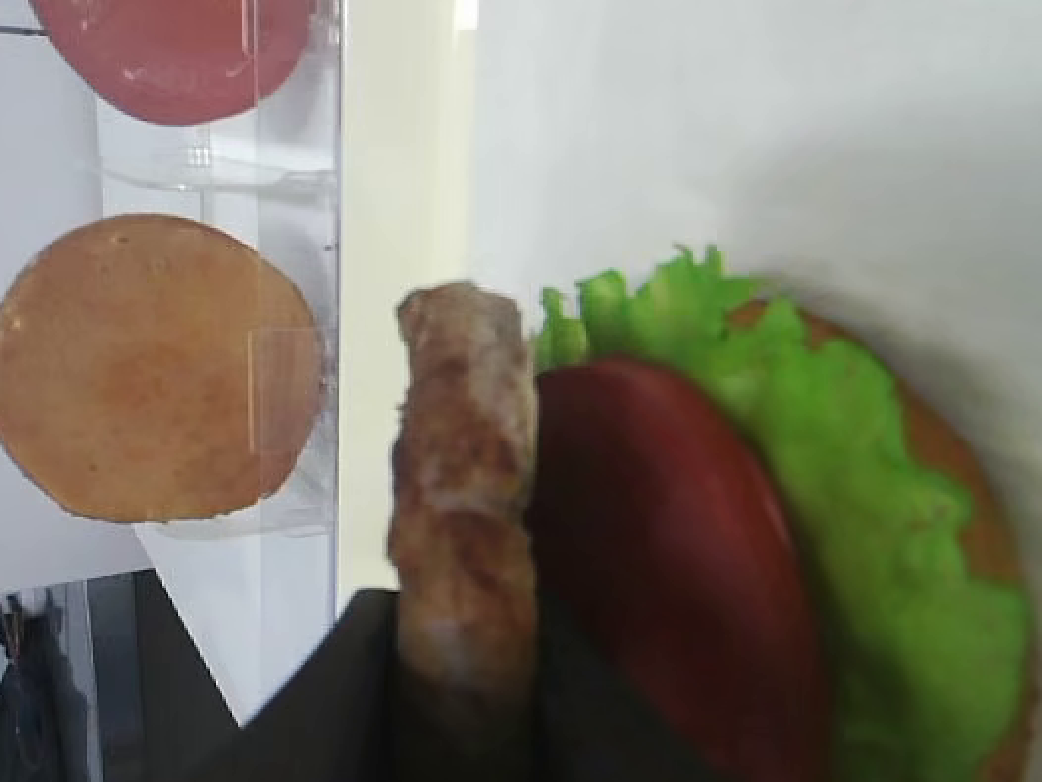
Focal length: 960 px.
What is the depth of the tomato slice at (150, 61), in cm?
26.5
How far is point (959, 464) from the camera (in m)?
0.111
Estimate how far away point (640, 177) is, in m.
0.166
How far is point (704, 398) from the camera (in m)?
0.123
